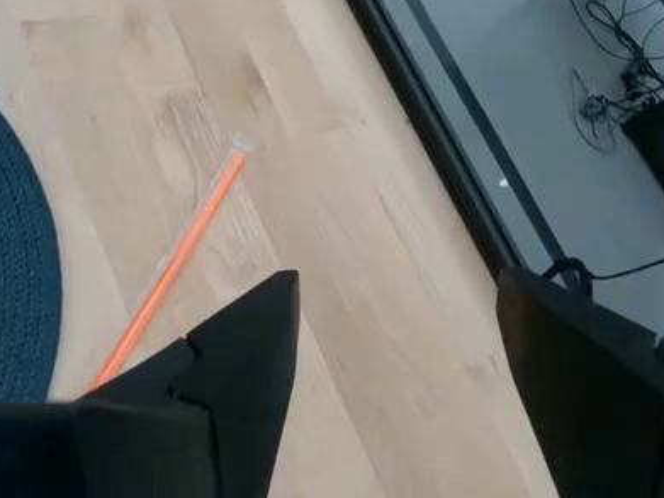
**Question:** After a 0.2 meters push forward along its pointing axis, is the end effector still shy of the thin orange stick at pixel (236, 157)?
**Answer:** yes

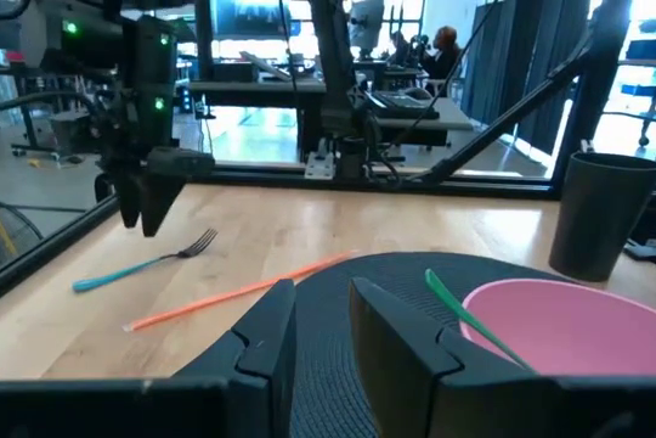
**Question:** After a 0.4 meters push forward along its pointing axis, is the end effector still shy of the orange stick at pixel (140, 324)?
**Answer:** no

